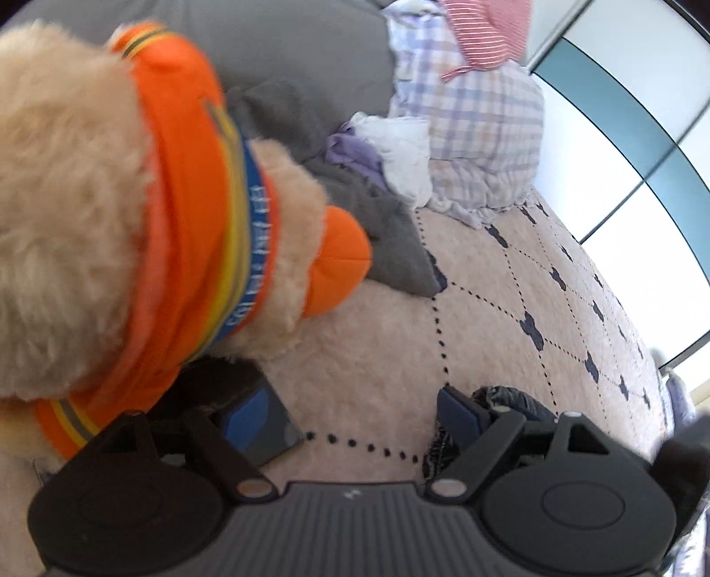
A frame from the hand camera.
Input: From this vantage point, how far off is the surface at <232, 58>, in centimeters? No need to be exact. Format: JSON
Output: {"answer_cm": 22}
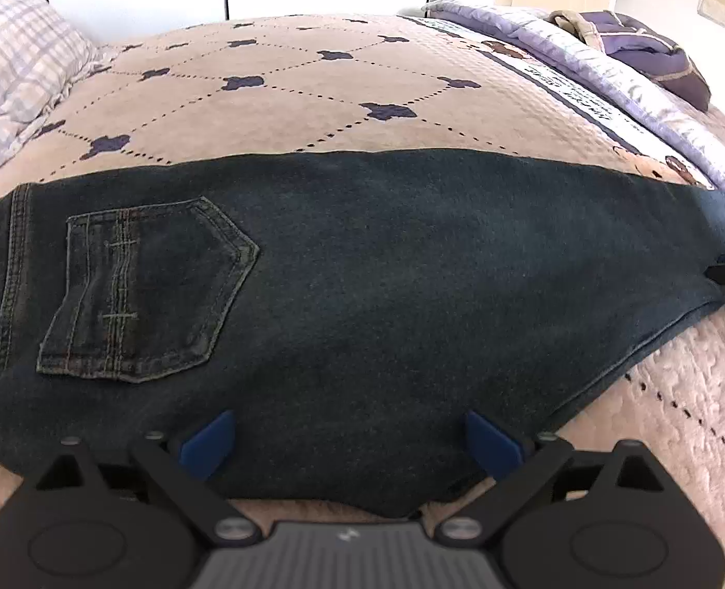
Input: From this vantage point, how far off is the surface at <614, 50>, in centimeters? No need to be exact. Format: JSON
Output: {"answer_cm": 64}
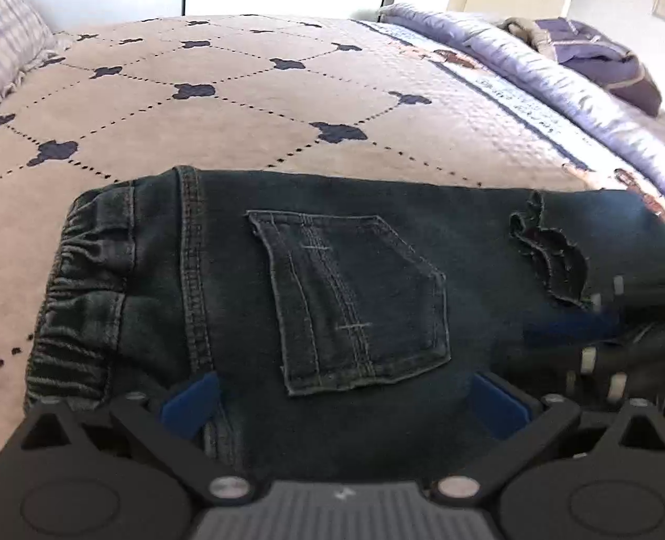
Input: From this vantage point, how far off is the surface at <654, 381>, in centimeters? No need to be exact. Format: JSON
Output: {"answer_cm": 12}
